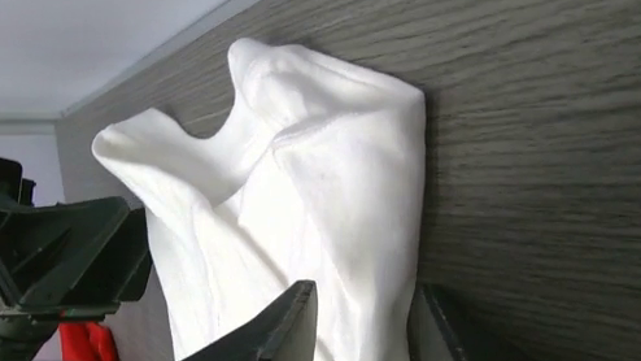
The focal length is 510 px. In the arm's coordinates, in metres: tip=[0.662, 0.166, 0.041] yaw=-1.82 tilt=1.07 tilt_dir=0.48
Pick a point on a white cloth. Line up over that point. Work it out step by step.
White cloth: at (305, 187)
Spot straight below the gripper: (366, 287)
Gap right in the image ≈ -0.026 m
Gap up in the image ≈ 0.028 m
Image right, in the arm's axes = (cos(yaw), sin(yaw)) = (cos(-1.82), sin(-1.82)) = (-0.247, -0.969)
Image up, in the arm's axes = (-sin(yaw), cos(yaw)) = (0.969, -0.247)
Move = gap right · image right + gap up · image up = -0.026 · (-0.247, -0.969) + 0.028 · (0.969, -0.247) = (0.034, 0.018) m
New position = tip + move = (0.662, 0.166) + (0.034, 0.018) = (0.696, 0.184) m
Length of the move = √(0.034² + 0.018²) = 0.038 m
Lined up already (within 0.02 m)? 0.038 ≥ 0.02, so no
